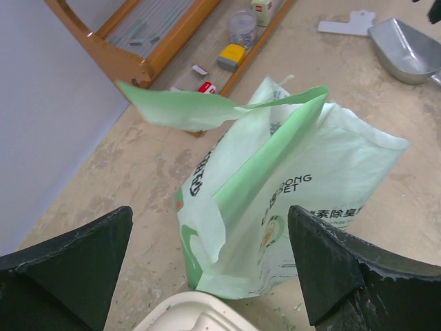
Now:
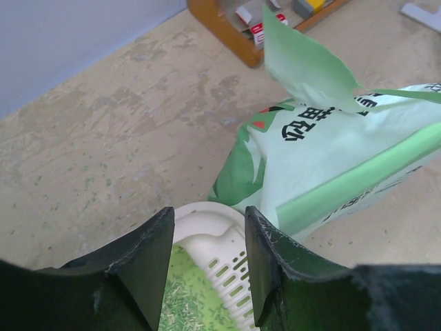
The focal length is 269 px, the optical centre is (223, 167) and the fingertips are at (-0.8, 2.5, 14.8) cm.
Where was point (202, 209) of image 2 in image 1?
[174, 303]
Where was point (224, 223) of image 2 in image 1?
[193, 312]
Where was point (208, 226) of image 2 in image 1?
[180, 321]
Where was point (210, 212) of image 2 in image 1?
[181, 303]
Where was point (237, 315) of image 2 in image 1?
out of view
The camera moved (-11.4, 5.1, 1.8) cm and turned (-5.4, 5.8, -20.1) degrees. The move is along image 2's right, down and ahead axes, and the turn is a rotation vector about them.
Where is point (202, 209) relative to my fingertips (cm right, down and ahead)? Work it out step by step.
Same point in image 1: (174, 303)
Lens distortion: small
Without the rotation = (174, 303) rotated by (5.4, -5.8, 20.1) degrees = (109, 248)
Shift in x = 109 − 202 = -93 px
Pixels from centre = 109 − 223 = -114 px
Depth = (focal length × move right − pixels from centre × move ahead) ÷ shift = (269 × (-11.4) − (-114) × 1.8) ÷ (-93) = (-3066.6 − (-205.2)) ÷ (-93) = -2861.4 ÷ (-93) = 30.8 cm
Right of the camera = (x − centre x) × depth ÷ focal length = (202 − 223) × 30.8 ÷ 269 = -2.4 cm
Down from the camera = (y − centre y) × depth ÷ focal length = (209 − 167) × 30.8 ÷ 269 = 4.8 cm
Offset = (right, down, depth) − fingertips = (-2.4, 4.8, 30.8) − (-0.8, 2.5, 14.8) = (-1.6, 2.3, 16.0) cm
Would the fingertips close on that exact spot? no
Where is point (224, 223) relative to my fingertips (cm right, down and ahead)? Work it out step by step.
Same point in image 1: (193, 312)
Lens distortion: small
Without the rotation = (193, 312) rotated by (5.4, -5.8, 20.1) degrees = (124, 261)
Shift in x = 124 − 224 = -100 px
Pixels from centre = 124 − 223 = -99 px
Depth = (focal length × move right − pixels from centre × move ahead) ÷ shift = (269 × (-11.4) − (-99) × 1.8) ÷ (-100) = (-3066.6 − (-178.2)) ÷ (-100) = -2888.4 ÷ (-100) = 28.9 cm
Right of the camera ≈ 0.0 cm
Down from the camera ≈ 5.9 cm
Offset = (right, down, depth) − fingertips = (0.0, 5.9, 28.9) − (-0.8, 2.5, 14.8) = (0.8, 3.4, 14.1) cm
Would the fingertips close on that exact spot? no
